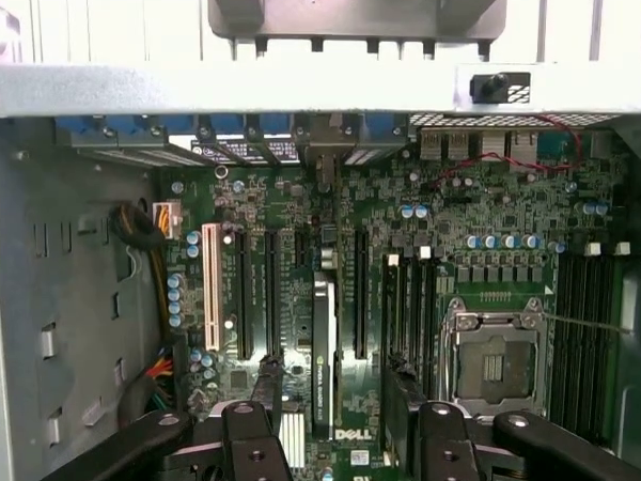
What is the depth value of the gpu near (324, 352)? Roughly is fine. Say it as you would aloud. twenty-two centimetres
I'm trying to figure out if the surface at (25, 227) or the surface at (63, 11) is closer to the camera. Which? the surface at (25, 227)
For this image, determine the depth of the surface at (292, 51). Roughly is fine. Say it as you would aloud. thirty centimetres
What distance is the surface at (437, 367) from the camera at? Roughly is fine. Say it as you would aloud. thirty centimetres
